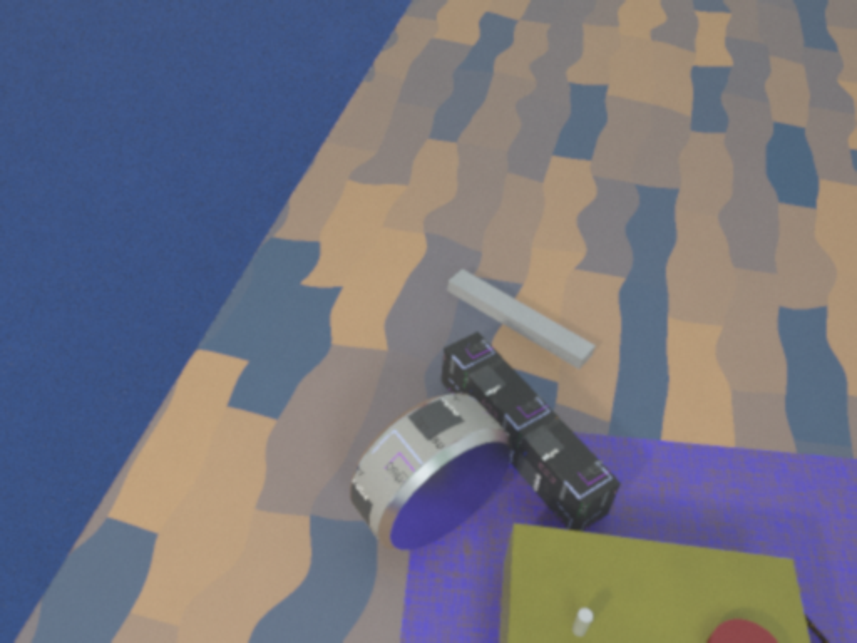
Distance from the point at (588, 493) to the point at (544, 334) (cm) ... 13.9
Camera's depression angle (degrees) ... 47
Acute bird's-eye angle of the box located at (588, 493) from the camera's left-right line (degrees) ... 56
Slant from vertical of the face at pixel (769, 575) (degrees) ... 90
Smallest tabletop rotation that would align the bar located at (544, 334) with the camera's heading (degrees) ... 54
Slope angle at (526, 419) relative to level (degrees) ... 0
